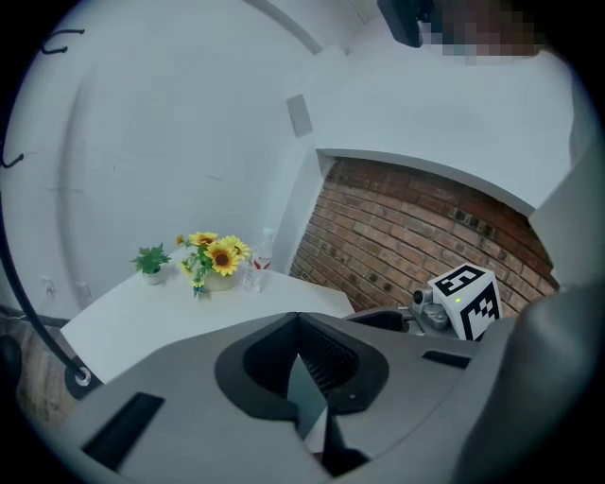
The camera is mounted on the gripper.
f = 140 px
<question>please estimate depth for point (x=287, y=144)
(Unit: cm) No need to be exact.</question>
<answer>Approx. 77 cm</answer>
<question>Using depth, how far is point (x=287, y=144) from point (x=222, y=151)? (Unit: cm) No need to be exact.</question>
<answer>Approx. 39 cm</answer>
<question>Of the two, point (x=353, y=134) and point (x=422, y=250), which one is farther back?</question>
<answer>Point (x=353, y=134)</answer>
